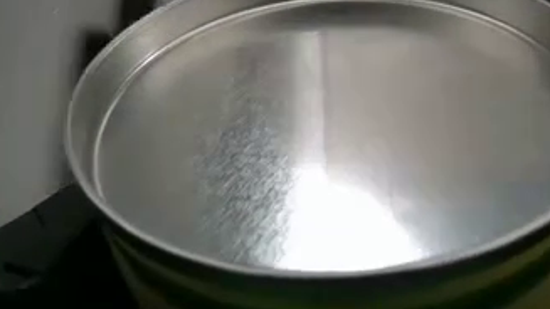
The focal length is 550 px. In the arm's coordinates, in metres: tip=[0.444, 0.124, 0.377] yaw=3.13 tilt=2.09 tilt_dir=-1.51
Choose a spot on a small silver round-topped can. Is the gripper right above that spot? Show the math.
Small silver round-topped can: pixel (343, 125)
Where the gripper would land: (351, 171)
Error right in the picture ≈ -0.004 m
Error up in the picture ≈ -0.020 m, ignoring height (the point only appears above the landing spot because of the viewpoint)
Picture right, in the arm's axes = (cos(yaw), sin(yaw)) = (cos(3.13), sin(3.13)) = (-1.000, 0.012)
Picture up, in the arm's axes = (-sin(yaw), cos(yaw)) = (-0.012, -1.000)
Move = error right × picture right + error up × picture up = -0.004 × (-1.000, 0.012) + (-0.020) × (-0.012, -1.000) = (0.004, 0.020) m
Goal = tip + move = (0.444, 0.124) + (0.004, 0.020) = (0.448, 0.144) m
Length of the move = √(0.004² + 0.020²) = 0.02040 m
Lined up (within 0.02 m)? 0.02040 ≥ 0.02, so no
